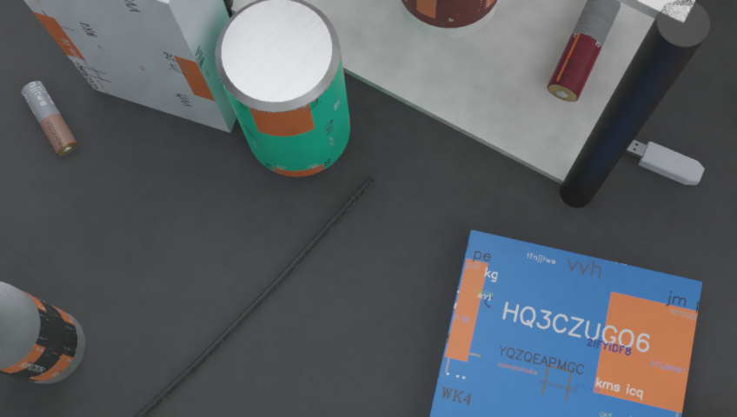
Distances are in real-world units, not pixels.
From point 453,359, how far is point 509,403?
0.041 meters

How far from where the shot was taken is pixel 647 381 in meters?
0.562

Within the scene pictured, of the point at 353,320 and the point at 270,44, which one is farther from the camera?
the point at 353,320

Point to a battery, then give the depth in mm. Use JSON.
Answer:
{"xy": [583, 49], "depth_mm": 608}

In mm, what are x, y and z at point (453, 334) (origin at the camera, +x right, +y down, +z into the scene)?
(50, 74, 572)

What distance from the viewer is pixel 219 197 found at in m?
0.618

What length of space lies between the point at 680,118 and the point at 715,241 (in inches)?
3.21

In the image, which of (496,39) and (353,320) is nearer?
(353,320)

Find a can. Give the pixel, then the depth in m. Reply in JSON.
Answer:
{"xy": [286, 84], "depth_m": 0.505}

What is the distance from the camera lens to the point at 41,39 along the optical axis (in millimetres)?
650

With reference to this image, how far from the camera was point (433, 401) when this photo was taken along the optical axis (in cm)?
56.4

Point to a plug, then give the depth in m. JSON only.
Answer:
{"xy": [667, 162], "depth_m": 0.605}

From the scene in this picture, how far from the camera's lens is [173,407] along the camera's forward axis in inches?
23.00

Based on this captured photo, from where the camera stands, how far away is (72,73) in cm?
64.3

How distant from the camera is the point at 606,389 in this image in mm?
562

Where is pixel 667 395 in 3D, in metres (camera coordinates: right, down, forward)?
(0.171, 0.107, 0.560)

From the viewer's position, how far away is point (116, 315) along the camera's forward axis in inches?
23.61

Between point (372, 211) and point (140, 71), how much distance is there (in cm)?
16.4

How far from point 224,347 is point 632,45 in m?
0.321

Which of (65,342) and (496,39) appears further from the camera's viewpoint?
(496,39)
